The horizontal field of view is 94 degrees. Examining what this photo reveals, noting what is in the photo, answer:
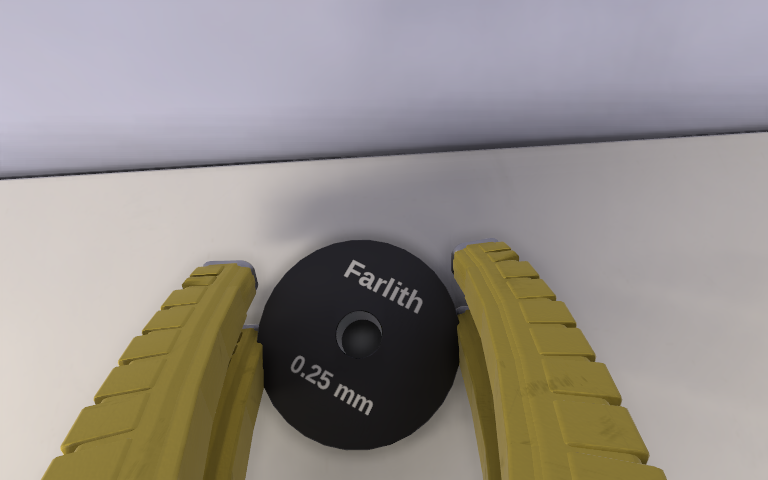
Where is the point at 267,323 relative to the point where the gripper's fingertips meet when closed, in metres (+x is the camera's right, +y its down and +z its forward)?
(-0.036, 0.007, -0.001)

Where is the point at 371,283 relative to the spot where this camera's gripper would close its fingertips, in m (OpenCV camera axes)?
(0.005, -0.008, 0.004)

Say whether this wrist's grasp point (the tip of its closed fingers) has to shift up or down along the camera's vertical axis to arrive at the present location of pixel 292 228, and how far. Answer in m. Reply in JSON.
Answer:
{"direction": "up", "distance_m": 0.031}

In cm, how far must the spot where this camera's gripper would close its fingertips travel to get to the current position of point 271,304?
3.5

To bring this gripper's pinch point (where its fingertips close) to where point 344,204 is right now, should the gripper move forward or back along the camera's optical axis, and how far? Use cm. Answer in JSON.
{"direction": "forward", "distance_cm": 4.3}

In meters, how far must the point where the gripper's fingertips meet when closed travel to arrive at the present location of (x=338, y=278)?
0.01

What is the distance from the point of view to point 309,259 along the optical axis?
0.15 meters

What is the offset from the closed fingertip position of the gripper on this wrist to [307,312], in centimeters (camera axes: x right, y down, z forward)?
(-2.0, 0.3, 0.0)

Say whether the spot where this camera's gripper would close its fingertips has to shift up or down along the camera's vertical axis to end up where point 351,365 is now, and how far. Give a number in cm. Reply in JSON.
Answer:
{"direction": "down", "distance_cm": 2.2}

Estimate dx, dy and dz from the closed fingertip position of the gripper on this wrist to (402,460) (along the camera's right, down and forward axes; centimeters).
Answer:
(1.8, 6.4, 0.3)

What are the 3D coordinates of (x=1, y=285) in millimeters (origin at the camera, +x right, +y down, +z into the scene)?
(-183, 22, 173)

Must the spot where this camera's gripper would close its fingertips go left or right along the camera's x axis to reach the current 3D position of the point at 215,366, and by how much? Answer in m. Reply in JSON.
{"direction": "left", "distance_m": 0.034}

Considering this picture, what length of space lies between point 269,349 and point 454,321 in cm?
7.3

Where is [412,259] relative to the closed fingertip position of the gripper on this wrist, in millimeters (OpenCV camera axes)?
(22, -17, 9)

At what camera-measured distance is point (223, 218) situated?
18.5 cm

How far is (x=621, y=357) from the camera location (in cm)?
16.0

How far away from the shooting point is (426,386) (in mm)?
134

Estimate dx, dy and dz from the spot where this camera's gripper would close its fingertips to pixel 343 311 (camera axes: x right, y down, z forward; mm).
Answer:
(-6, 3, 0)

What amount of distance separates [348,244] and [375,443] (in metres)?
0.08

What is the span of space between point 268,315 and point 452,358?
2.91 inches
